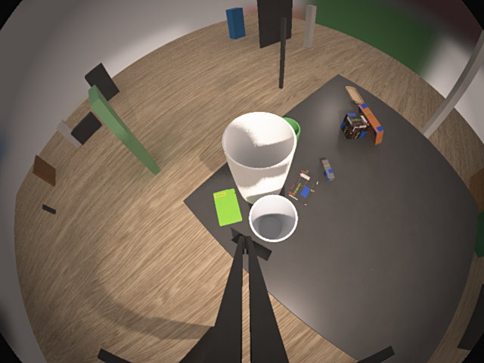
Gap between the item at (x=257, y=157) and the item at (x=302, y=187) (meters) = 0.020
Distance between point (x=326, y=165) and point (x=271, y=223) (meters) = 0.207
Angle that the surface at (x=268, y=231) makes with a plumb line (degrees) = 90
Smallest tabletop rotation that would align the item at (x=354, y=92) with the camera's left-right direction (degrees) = 89
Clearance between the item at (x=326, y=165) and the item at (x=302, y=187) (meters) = 0.014
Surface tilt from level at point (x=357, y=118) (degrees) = 0
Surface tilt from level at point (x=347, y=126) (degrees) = 90
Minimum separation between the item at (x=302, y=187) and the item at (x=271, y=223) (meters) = 0.064
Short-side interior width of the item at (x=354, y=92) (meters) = 0.047
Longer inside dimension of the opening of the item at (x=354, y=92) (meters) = 0.095
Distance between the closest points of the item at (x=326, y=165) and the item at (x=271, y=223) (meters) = 0.157
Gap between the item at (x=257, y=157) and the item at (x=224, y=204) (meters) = 0.012
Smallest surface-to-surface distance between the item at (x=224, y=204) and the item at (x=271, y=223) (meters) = 0.038
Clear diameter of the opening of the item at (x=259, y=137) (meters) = 0.112
